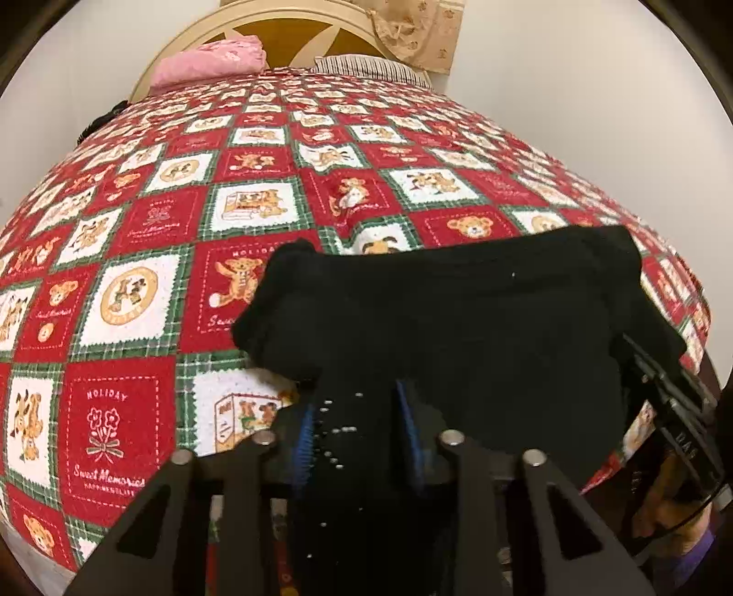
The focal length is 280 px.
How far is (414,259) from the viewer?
14.9 centimetres

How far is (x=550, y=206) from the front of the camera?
0.247 meters

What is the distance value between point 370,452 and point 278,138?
389 mm

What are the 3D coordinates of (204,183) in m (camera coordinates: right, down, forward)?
(-0.159, -0.134, 0.236)

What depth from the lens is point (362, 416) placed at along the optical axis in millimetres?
107

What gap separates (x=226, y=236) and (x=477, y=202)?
0.718 ft

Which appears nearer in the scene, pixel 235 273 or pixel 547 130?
pixel 235 273

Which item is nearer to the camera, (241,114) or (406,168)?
(406,168)

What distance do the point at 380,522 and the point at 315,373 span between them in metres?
0.068

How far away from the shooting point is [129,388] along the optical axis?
0.362ft

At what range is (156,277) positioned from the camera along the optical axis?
0.517ft

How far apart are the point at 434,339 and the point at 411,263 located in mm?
43

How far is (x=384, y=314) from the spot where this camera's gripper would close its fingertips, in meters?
0.036

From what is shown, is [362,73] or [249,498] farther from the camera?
[362,73]

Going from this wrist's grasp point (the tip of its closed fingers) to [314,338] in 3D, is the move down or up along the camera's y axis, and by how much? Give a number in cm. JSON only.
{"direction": "up", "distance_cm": 2.4}

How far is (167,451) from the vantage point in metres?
0.099

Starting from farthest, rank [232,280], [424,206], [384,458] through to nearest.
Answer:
[424,206]
[232,280]
[384,458]

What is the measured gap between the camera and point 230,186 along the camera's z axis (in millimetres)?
236

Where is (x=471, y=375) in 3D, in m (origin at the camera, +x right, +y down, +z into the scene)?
(0.053, 0.029, 0.122)

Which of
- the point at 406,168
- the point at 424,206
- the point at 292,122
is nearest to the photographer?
the point at 424,206

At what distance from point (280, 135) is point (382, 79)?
3.932 ft

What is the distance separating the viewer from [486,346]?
5.05 inches

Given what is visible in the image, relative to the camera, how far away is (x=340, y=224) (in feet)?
0.713

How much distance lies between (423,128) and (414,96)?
1.793 feet

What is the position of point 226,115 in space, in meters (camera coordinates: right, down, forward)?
(-0.246, -0.366, 0.382)

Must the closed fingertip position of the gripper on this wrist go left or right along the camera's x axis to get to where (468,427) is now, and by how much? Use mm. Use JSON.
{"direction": "right", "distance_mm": 48}

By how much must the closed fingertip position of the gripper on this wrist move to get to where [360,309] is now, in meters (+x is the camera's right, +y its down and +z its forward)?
(0.001, -0.036, 0.001)
